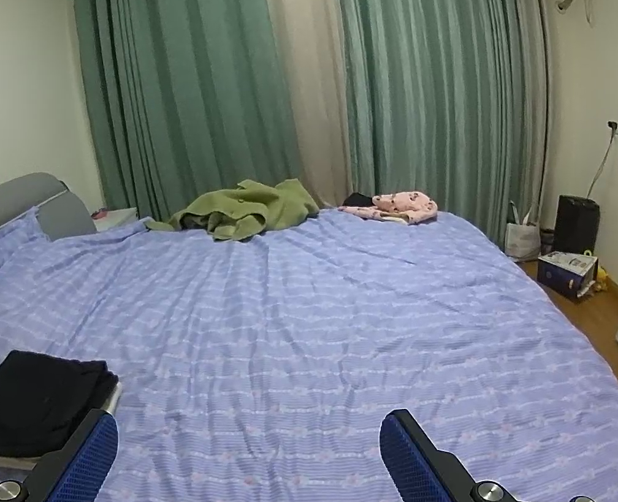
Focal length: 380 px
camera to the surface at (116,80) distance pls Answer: 7.0 ft
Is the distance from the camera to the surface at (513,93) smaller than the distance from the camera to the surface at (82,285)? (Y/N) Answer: N
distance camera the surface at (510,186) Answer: 8.3 ft
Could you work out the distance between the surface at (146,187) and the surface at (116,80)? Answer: 2.6 ft
